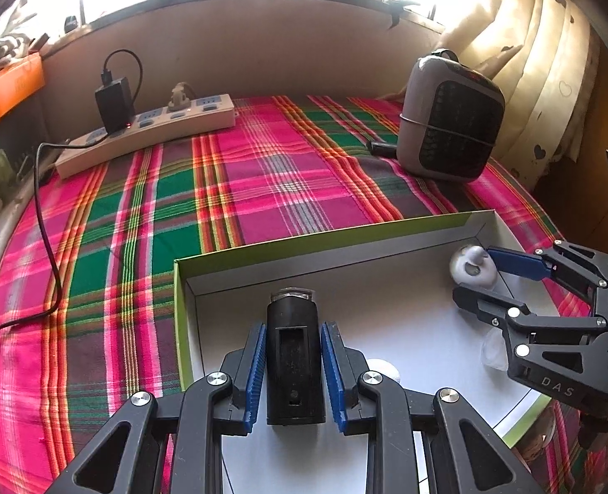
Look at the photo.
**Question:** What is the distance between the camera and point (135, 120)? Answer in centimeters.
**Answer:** 25.6cm

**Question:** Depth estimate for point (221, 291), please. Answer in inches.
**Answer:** 5.6in

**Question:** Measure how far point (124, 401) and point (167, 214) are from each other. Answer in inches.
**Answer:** 5.5in

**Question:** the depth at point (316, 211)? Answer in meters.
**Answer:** 0.196m

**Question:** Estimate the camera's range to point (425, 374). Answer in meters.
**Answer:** 0.122m

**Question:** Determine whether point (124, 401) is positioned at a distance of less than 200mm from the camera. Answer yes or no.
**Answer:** Yes

